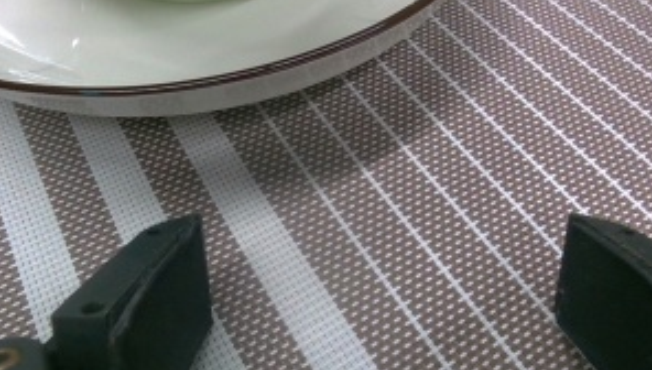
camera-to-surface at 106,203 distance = 11.8 cm
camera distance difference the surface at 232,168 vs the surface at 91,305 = 6.1 cm
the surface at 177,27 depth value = 14.4 cm
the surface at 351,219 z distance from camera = 11.5 cm
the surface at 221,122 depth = 13.2 cm
